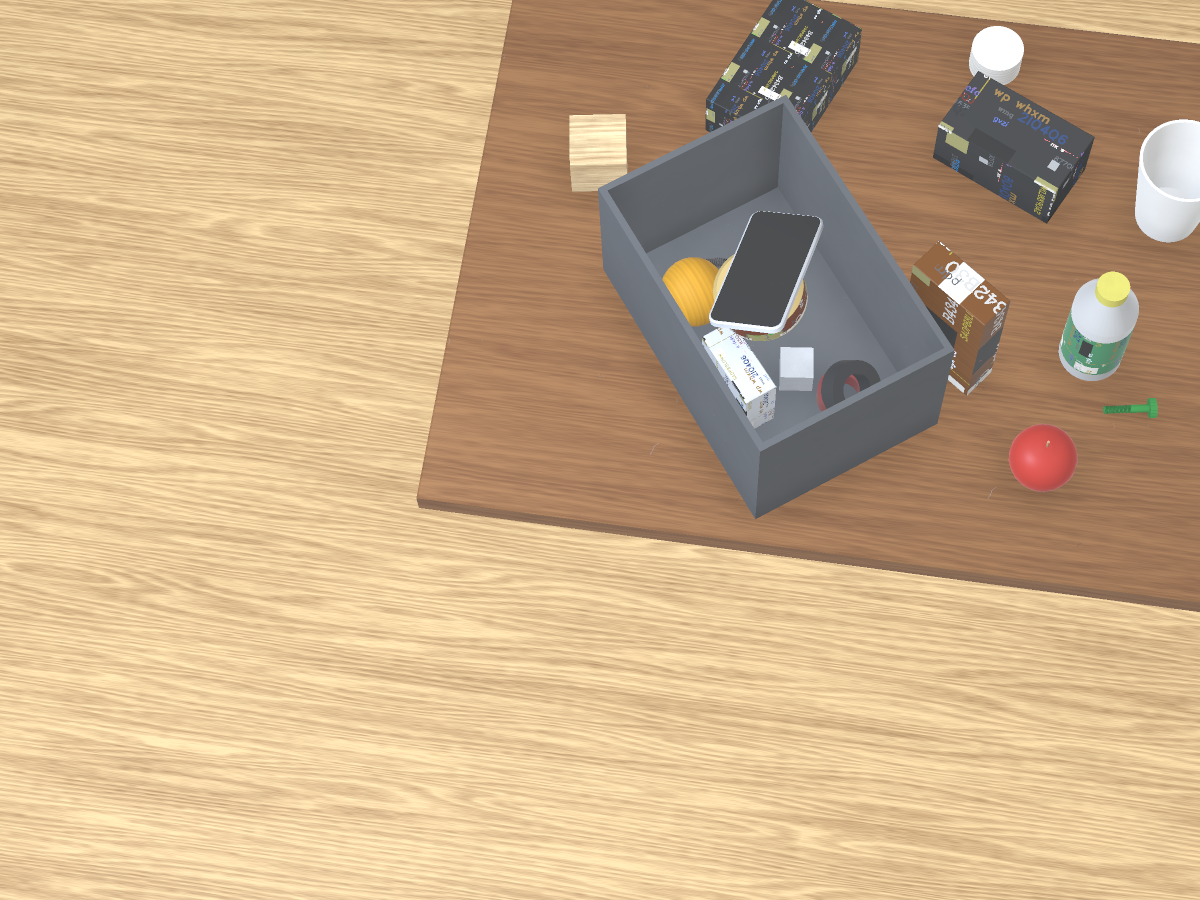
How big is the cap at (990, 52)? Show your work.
Actual size ≈ 5.1 cm
Edge pixels: (972, 48), (1021, 60)
Size in the image = √((1021 − 972)² + (60 − 48)²) = 50 px
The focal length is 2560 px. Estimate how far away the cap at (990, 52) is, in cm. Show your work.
Depth = focal length × actual size ÷ size in the image = 2560 × 5.1 ÷ 50 = 261.1 cm
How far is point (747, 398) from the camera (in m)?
2.374
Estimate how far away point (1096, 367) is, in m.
2.426
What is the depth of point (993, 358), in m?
2.428
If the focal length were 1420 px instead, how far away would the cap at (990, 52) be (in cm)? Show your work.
Depth = focal length × actual size ÷ size in the image = 1420 × 5.1 ÷ 50 = 144.8 cm
